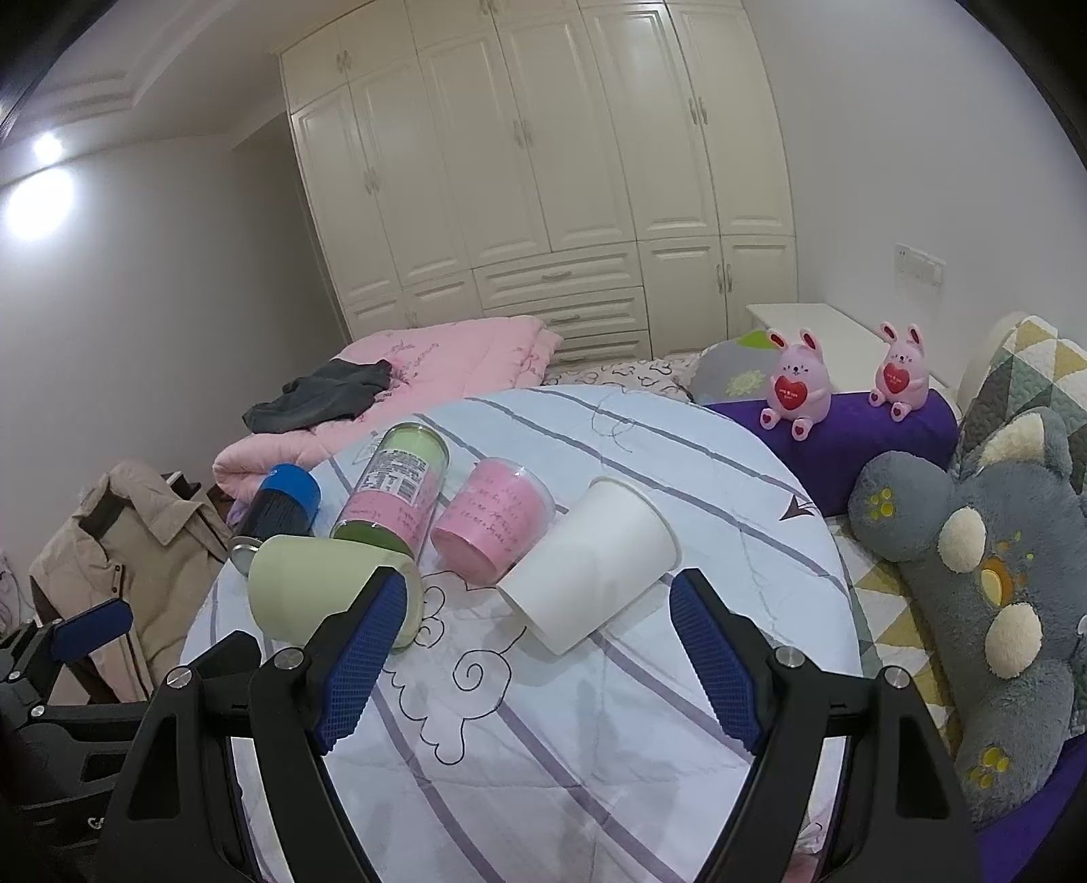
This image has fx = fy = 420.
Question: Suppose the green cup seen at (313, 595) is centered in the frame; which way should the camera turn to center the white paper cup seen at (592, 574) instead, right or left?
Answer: Right.

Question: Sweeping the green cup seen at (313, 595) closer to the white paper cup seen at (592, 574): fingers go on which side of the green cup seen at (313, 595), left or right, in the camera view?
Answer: Left.

